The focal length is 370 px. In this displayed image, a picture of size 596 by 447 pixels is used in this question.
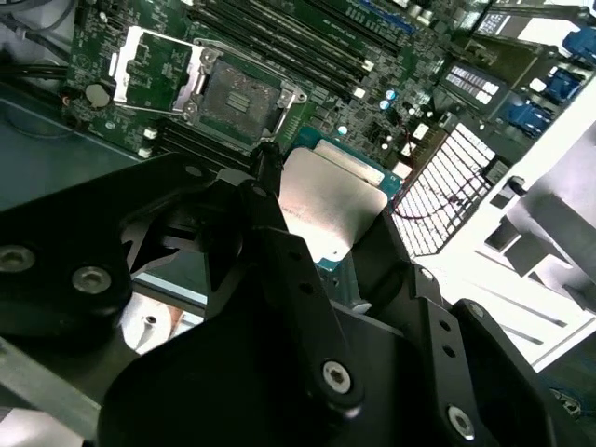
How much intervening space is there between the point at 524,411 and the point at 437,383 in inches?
1.17

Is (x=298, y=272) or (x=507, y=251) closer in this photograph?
(x=298, y=272)

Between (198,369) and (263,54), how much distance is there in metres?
0.290

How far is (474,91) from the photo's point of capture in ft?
0.803

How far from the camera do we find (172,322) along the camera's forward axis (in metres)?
0.482

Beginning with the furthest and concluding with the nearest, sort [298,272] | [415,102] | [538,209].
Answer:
[538,209] → [415,102] → [298,272]

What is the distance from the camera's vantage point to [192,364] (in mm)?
61

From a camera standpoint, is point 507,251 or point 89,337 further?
point 507,251

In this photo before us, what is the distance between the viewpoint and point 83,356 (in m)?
0.060

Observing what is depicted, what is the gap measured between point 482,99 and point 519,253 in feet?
0.766

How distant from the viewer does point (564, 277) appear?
1.405 ft

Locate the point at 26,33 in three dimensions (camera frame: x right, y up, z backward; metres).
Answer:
(-0.232, 0.160, -0.313)

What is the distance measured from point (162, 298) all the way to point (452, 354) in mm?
205

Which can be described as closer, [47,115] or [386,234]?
[386,234]

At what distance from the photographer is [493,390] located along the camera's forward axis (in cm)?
9.3

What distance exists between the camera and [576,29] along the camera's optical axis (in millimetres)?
189

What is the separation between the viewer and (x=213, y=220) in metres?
0.105

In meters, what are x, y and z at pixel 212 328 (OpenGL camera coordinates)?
(-0.016, -0.020, -0.070)

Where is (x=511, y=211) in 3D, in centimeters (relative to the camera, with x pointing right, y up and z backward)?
(22.7, 0.9, -38.7)

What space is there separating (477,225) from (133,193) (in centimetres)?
18.4

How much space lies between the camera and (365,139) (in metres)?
0.337

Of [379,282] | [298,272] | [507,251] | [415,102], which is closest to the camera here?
[298,272]

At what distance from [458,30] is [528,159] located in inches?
6.20
